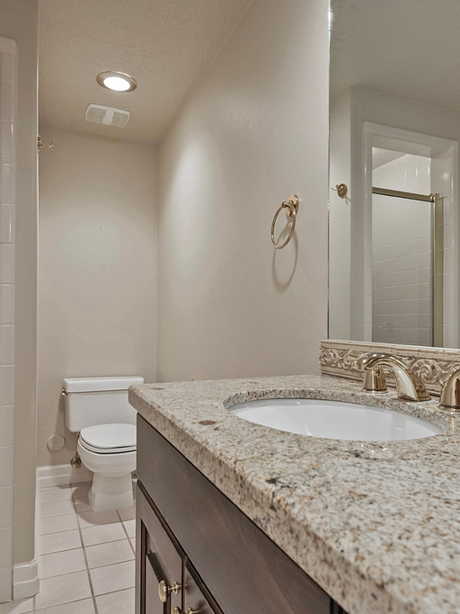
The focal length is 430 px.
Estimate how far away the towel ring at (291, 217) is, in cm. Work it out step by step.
Opposite edges: (289, 195), (278, 250)
Actual span ≈ 19.3 cm
Apparent span = √((289 − 278)² + (250 − 195)²) = 56 px
Distance from the camera = focal length × actual span ÷ apparent span = 430 × 19.3 ÷ 56 = 148.2 cm
